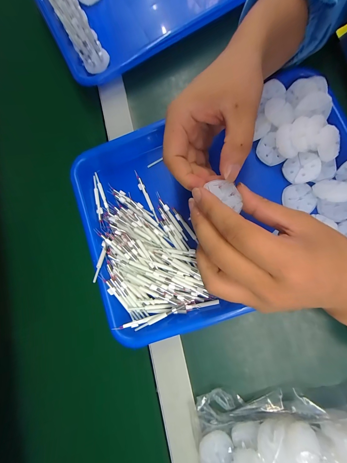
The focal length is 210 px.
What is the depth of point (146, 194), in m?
0.276
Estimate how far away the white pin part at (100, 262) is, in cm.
24.7
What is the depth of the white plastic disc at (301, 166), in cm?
24.6
